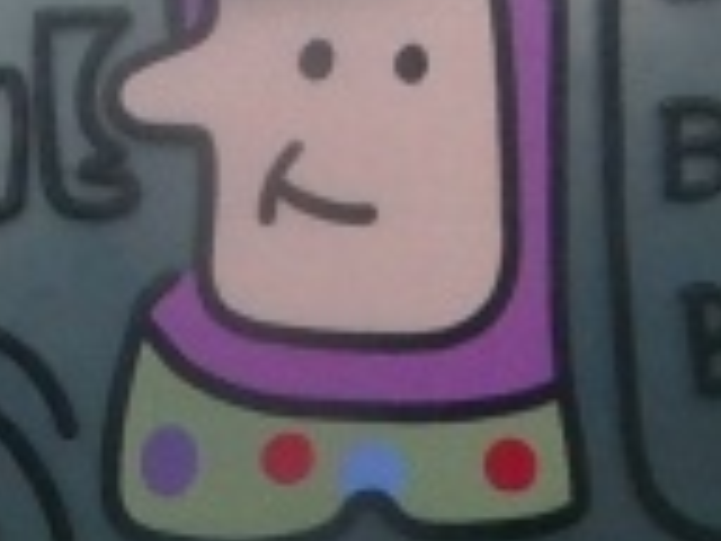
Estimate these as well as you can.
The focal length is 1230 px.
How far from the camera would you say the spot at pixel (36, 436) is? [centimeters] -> 7.4 cm, roughly.
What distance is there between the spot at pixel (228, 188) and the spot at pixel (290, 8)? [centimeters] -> Somewhere around 1.2 cm.
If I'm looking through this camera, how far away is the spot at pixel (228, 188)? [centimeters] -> I'd say 7.5 cm.
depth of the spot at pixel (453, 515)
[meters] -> It's 0.077 m away.
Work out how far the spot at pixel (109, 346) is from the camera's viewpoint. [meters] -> Looks like 0.074 m.
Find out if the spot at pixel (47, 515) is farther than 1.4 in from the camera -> yes
